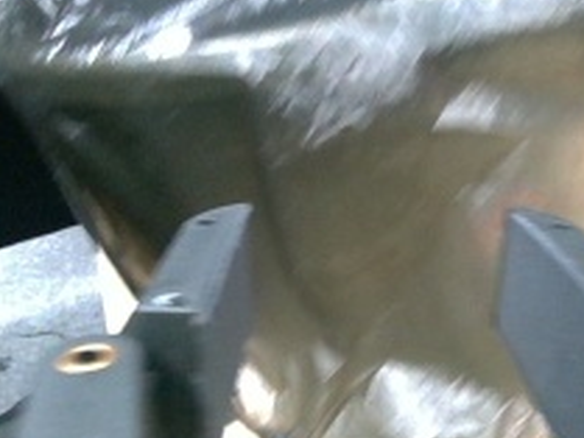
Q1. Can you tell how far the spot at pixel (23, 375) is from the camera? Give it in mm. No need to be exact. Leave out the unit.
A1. 1366

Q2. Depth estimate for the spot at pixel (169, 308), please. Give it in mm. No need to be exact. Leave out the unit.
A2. 71

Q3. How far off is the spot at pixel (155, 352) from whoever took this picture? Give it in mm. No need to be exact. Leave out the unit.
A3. 71

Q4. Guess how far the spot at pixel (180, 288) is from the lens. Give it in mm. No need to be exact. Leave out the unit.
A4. 76

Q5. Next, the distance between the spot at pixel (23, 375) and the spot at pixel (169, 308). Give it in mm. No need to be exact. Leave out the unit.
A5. 1456

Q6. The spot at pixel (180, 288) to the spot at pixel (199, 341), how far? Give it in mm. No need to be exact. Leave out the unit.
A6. 8

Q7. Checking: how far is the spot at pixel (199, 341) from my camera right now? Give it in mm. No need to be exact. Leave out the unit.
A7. 70

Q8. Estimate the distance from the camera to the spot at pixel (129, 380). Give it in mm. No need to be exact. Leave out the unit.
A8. 63

